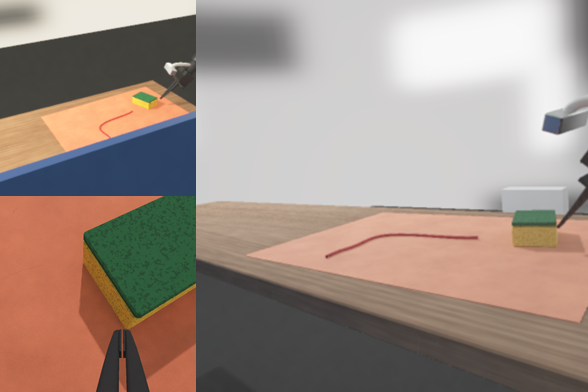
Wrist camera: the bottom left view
the sponge near (160, 252) less than 10cm from the end effector fingertips yes
